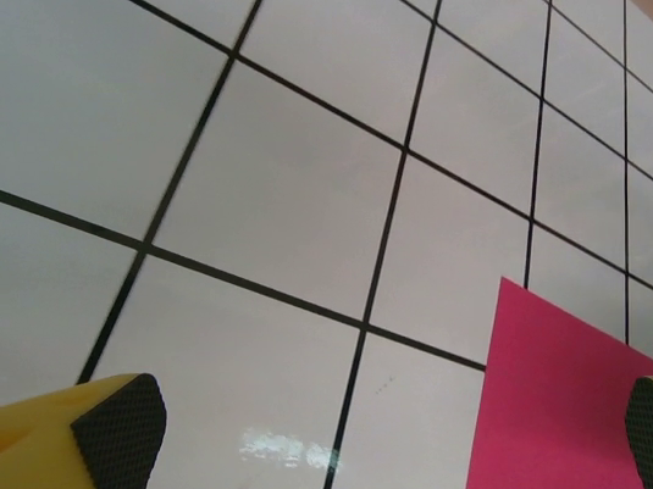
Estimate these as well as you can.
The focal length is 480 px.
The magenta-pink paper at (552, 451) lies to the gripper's right.
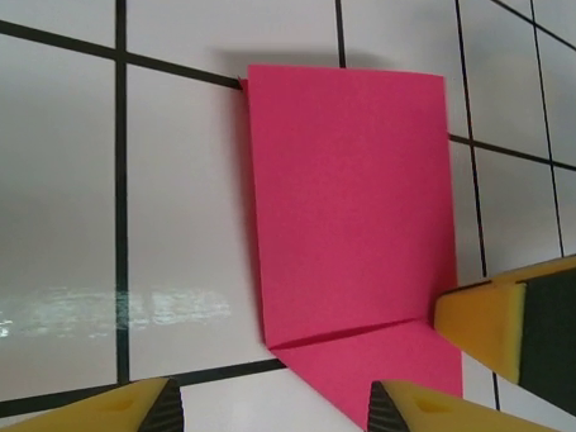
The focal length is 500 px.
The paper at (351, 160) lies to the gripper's right.
